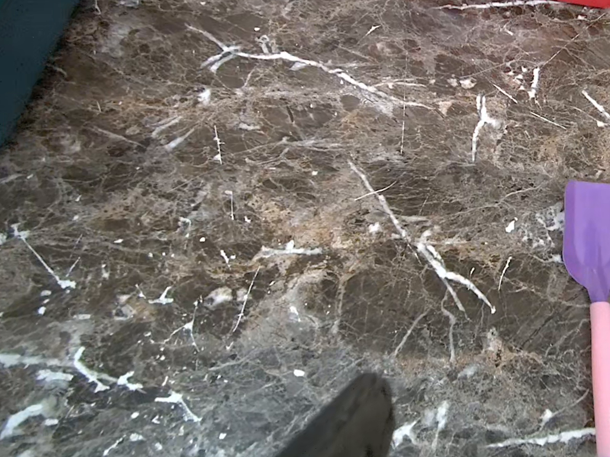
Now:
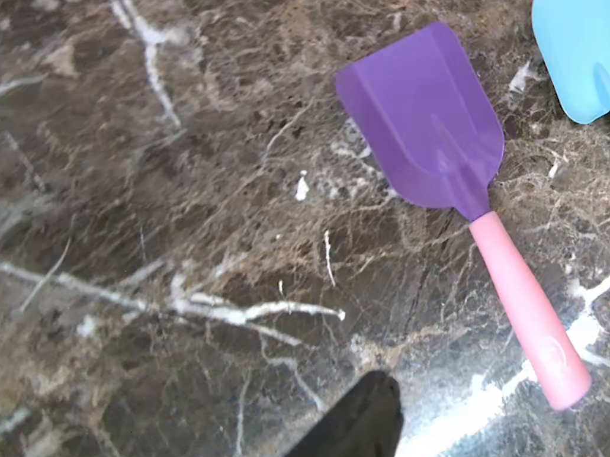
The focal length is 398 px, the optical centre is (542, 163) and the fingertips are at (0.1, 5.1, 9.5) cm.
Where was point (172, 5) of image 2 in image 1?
[500, 110]
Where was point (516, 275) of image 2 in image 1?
out of view
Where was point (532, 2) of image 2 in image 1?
out of view
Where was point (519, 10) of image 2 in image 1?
out of view
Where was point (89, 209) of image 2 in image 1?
[412, 173]
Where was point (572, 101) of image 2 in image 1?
out of view
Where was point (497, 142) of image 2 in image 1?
out of view
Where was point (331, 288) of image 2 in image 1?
[495, 290]
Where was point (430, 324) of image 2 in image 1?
[537, 352]
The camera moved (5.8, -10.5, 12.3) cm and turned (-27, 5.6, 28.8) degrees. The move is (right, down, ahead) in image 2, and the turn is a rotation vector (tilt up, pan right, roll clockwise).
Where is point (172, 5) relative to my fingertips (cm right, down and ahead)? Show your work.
Same point in image 1: (500, 110)
Lens distortion: small
Without the rotation = (500, 110) rotated by (27, -5.6, -28.8) degrees = (372, -59)
Parallax in x = 372 - 172 = 200 px
Pixels from centre = 372 - 542 = -170 px
Depth = (focal length × move right - pixels from centre × move ahead) / parallax = (398 × 5.8 - (-170) × 12.3) / 200 = (2308.4 - (-2091)) / 200 = 4399.4 / 200 = 22.0 cm
Right of the camera ≈ -20.6 cm
Down from the camera ≈ -8.2 cm
Offset = (right, down, depth) - fingertips = (-20.6, -8.2, 22.0) - (0.1, 5.1, 9.5) = (-20.7, -13.3, 12.5) cm
Would the fingertips close on that exact spot? no
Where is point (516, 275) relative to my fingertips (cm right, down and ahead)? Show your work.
Same point in image 1: out of view, so can't triangulate
Estimated depth ≈ 21.6 cm
Right of the camera ≈ -1.4 cm
Down from the camera ≈ 5.7 cm
Offset = (right, down, depth) - fingertips = (-1.4, 5.7, 21.6) - (0.1, 5.1, 9.5) = (-1.5, 0.6, 12.1) cm
Would the fingertips close on that exact spot? no
